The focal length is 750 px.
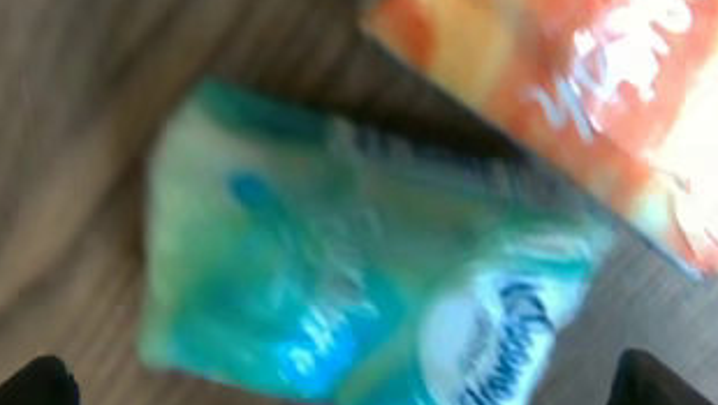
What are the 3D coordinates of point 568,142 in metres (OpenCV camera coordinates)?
(0.034, -0.010, 0.124)

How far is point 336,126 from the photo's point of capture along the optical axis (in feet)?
0.473

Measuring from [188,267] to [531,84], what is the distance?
6.7 centimetres

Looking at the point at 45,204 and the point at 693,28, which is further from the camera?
the point at 45,204

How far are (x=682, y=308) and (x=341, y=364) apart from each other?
77 mm

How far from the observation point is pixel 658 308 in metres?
0.164

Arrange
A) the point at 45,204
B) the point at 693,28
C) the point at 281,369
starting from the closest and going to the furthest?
the point at 693,28, the point at 281,369, the point at 45,204

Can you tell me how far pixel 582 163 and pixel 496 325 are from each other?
0.100 feet

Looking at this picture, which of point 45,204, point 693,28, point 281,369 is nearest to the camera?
point 693,28

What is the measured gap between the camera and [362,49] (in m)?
0.144

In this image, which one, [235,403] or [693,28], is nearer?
[693,28]

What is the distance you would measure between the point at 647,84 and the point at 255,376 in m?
0.084

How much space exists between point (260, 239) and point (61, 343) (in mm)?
72

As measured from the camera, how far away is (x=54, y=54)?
147 mm

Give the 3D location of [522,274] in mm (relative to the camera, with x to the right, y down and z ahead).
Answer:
(27, 12, 129)

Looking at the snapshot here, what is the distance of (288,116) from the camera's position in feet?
0.469

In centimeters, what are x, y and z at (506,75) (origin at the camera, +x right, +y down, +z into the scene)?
(2.3, -2.1, 12.1)

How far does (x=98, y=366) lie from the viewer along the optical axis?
0.576 feet

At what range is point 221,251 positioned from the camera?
13.3 cm

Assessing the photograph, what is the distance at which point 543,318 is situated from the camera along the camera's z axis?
132 mm

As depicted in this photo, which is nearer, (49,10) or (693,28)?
(693,28)

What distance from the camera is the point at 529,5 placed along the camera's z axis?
0.116 meters

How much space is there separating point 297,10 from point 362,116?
0.025 metres
